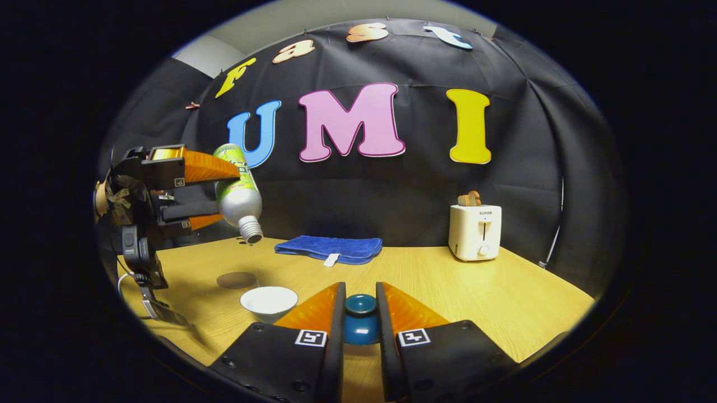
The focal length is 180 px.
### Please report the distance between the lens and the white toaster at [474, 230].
around 37.7cm

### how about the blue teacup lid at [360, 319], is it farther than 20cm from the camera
no

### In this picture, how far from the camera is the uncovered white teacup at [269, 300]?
around 19.0cm

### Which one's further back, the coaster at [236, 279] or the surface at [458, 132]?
the surface at [458, 132]

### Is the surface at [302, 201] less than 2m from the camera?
yes

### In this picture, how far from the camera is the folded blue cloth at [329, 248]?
around 58.7cm

